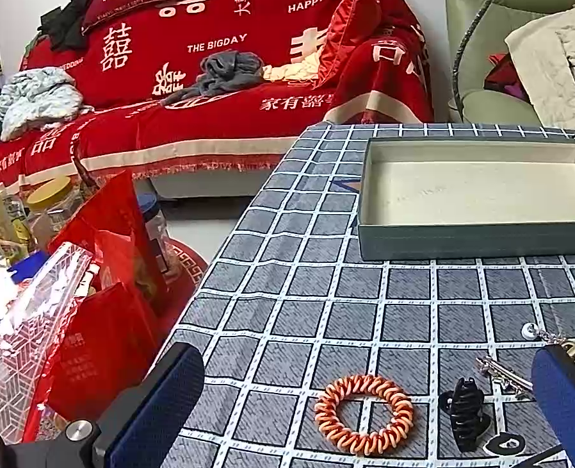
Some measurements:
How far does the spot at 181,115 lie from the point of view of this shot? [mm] Approximately 1339 mm
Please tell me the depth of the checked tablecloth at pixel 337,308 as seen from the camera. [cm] Approximately 29.0 cm
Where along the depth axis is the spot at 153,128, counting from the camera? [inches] Approximately 53.9 in
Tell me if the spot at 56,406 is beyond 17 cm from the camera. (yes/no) Yes
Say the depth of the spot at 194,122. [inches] Approximately 51.4 in
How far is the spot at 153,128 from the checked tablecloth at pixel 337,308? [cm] Approximately 128.2 cm
